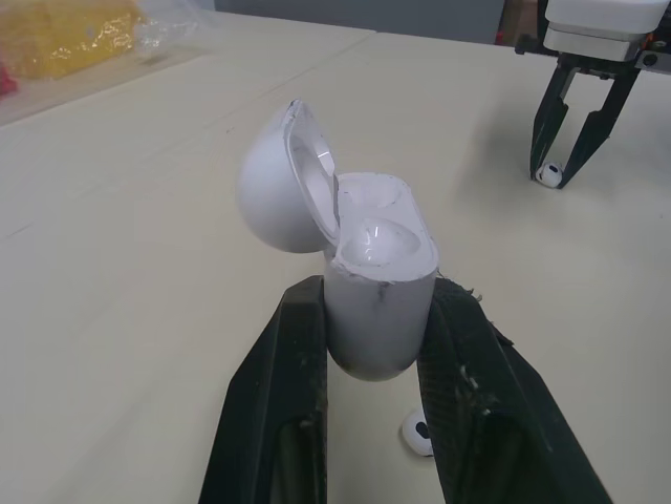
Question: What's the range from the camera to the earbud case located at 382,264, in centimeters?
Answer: 7.1 centimeters

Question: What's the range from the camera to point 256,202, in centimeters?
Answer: 7.4 centimeters

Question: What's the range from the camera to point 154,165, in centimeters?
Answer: 30.5 centimeters

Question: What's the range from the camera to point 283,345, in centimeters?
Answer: 6.6 centimeters

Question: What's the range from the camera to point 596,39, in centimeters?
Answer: 20.6 centimeters

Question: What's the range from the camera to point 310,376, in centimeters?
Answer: 6.2 centimeters

